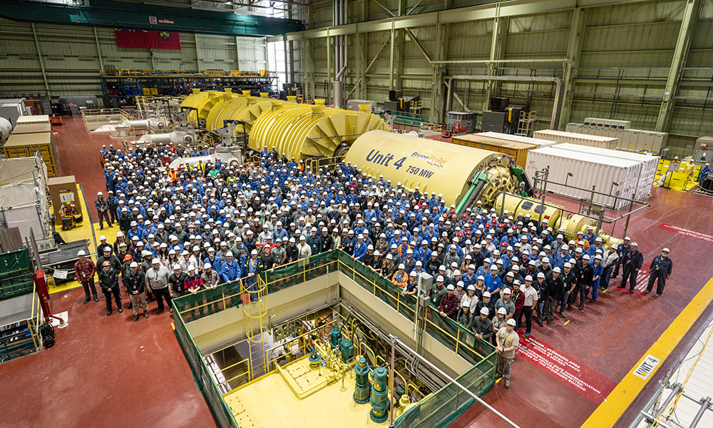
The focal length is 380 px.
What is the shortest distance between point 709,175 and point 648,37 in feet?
30.9

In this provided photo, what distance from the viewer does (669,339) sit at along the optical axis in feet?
29.8

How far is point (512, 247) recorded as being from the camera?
10.8 metres

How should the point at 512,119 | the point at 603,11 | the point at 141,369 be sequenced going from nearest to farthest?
1. the point at 141,369
2. the point at 603,11
3. the point at 512,119

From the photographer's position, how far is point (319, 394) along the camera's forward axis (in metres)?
9.00

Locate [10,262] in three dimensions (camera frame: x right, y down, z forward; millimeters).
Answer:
(-8313, 1173, 9141)

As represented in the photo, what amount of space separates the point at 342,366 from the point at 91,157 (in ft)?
81.6

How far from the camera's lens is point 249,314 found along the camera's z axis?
31.9ft

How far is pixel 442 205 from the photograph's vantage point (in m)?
13.6

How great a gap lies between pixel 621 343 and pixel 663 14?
2305 centimetres

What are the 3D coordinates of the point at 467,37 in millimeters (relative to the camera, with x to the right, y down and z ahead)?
(9703, -15444, 33312)

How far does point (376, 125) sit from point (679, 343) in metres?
16.5

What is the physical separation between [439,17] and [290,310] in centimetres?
3064

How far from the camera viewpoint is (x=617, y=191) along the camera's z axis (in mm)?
15672

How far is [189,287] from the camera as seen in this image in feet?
30.5

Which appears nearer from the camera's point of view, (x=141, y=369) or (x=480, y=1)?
(x=141, y=369)

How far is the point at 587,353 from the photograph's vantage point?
8.59 meters

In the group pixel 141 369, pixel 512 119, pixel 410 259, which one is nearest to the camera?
pixel 141 369

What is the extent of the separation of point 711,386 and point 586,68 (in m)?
25.4

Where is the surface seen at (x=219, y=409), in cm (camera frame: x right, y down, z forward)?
(-224, 320, 625)

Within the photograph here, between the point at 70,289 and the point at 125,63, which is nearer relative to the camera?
the point at 70,289

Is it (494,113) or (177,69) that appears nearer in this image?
(494,113)

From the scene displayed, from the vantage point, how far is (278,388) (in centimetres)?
915
